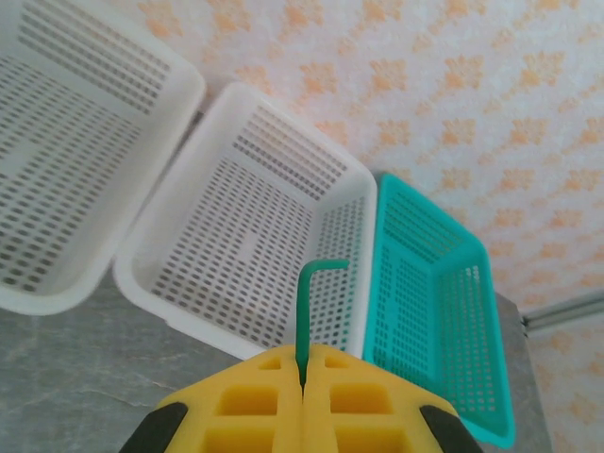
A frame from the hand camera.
At what distance from the camera does pixel 210,307 appear? Approximately 43.4cm
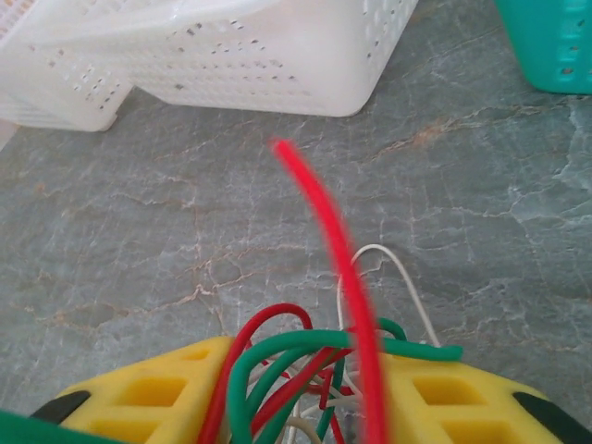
At what distance from the camera does pixel 125,99 appear? Approximately 37.0cm
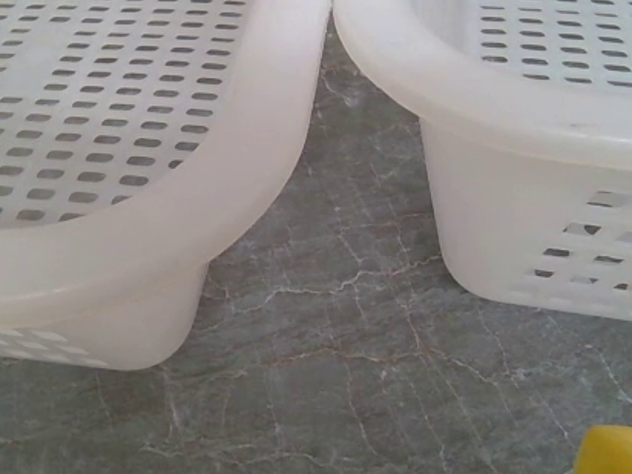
At what distance from the camera does pixel 189,180 appear? Approximately 7.8cm
